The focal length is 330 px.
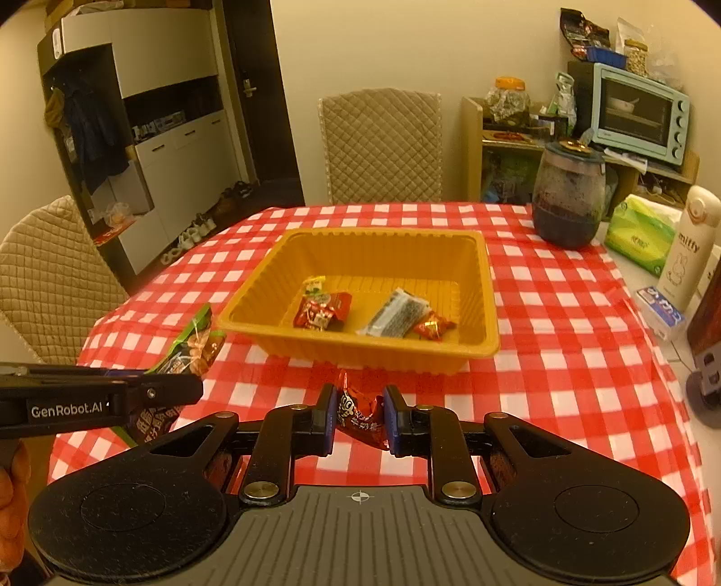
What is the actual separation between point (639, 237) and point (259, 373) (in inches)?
24.49

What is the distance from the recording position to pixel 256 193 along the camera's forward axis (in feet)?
9.817

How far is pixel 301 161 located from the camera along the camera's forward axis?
55.58 inches

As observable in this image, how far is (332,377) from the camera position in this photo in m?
0.343

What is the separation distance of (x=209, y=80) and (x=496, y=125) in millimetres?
2701

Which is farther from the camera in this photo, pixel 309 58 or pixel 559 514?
pixel 309 58

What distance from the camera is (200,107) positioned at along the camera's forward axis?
234.2 cm

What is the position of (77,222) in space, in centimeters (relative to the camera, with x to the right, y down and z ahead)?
(-86.9, -27.4, 73.7)

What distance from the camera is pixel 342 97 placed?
3.288 feet

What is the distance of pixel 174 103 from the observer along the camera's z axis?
2.077 m

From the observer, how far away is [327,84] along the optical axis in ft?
3.781

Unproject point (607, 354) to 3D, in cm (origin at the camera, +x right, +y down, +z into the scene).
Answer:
(28.5, 5.0, 30.9)

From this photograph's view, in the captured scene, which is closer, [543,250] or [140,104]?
[543,250]

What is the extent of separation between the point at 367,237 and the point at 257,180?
316.4cm

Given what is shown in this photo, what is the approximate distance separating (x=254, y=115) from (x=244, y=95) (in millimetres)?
234

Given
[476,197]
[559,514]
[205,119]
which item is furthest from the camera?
[205,119]

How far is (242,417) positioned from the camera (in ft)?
1.029

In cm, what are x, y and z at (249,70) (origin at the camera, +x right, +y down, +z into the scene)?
(-103.0, -225.4, 242.9)

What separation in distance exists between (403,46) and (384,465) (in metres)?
1.382

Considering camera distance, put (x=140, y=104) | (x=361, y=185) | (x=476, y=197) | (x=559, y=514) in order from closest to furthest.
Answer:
(x=559, y=514) < (x=476, y=197) < (x=361, y=185) < (x=140, y=104)

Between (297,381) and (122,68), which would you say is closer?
(297,381)

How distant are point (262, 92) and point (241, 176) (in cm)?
87.6

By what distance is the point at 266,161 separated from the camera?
3.049 m
